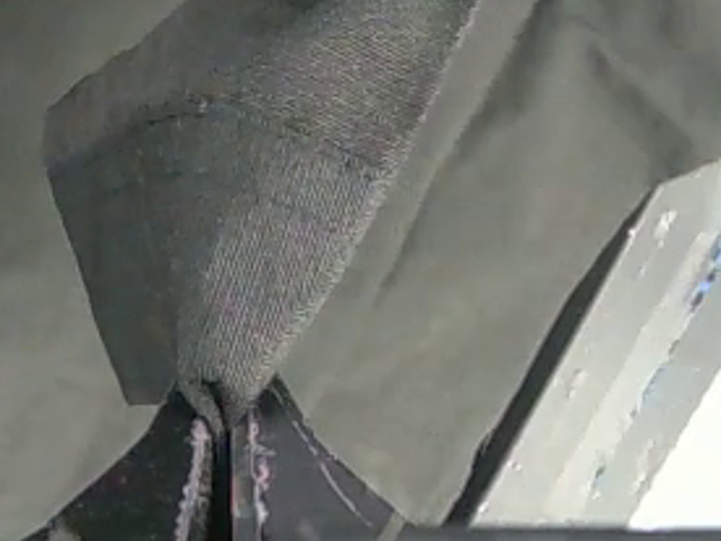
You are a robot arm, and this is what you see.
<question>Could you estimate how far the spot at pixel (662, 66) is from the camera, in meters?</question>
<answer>0.362 meters</answer>
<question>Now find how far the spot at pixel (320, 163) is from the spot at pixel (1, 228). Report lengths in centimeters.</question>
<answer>15.6 centimeters</answer>
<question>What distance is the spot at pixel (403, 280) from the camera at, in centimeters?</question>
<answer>35.9 centimeters</answer>
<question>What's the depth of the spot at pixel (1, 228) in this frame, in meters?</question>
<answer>0.269 meters</answer>
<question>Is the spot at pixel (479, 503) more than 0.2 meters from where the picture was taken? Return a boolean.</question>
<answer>true</answer>
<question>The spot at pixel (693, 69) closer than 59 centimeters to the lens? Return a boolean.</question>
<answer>true</answer>
